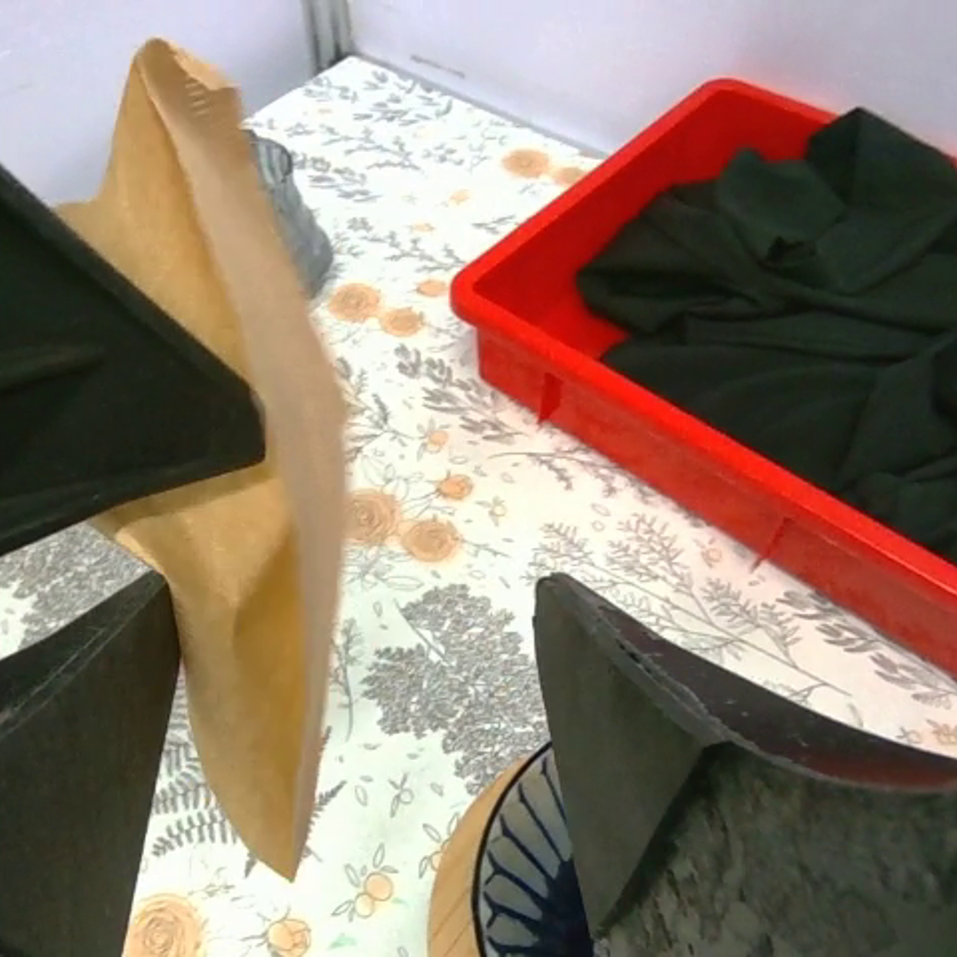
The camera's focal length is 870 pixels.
**Question:** left or right of the gripper, the brown paper coffee filter? Format: JSON
**Answer:** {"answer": "left"}

**Question:** The brown paper coffee filter is how far from the camera in centimetres? Format: JSON
**Answer:** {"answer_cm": 13.6}

